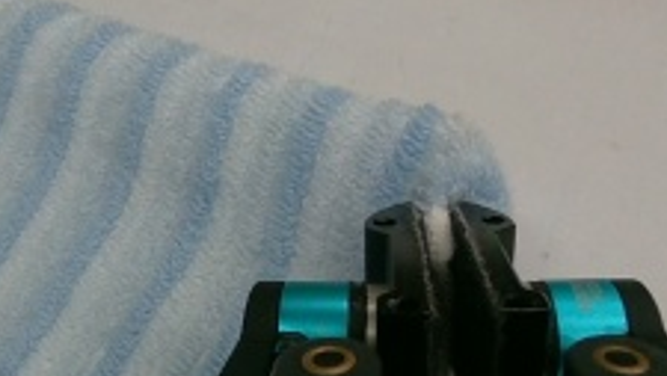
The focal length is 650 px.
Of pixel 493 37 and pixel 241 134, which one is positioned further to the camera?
pixel 493 37

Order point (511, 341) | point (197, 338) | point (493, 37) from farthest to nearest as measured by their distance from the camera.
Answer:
point (493, 37) → point (197, 338) → point (511, 341)

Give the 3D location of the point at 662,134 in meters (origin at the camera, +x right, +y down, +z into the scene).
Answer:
(0.081, -0.013, 0.154)

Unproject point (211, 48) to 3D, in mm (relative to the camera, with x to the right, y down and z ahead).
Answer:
(-34, -39, 189)

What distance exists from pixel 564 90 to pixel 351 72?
5.7 cm

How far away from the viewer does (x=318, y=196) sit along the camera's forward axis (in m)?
0.11

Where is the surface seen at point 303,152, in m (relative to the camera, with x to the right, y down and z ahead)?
(-0.005, -0.006, 0.111)

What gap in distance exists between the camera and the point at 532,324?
73 mm

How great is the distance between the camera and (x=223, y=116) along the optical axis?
12.1cm

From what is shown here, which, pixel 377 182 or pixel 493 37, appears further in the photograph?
pixel 493 37

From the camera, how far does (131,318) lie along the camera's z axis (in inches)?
4.29

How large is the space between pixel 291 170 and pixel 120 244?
36mm

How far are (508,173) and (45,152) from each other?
103 mm

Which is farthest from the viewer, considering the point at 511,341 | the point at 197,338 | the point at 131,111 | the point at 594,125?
the point at 594,125

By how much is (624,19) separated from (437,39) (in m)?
0.05

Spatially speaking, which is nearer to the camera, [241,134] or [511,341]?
[511,341]

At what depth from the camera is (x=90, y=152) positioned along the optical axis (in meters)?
0.14

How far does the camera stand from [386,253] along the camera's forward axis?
3.61 inches

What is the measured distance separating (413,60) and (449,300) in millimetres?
99

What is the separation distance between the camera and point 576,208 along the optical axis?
0.468ft

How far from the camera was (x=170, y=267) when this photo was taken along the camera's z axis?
114 mm

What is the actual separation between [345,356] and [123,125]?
0.273ft

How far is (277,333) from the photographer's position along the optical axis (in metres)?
0.08
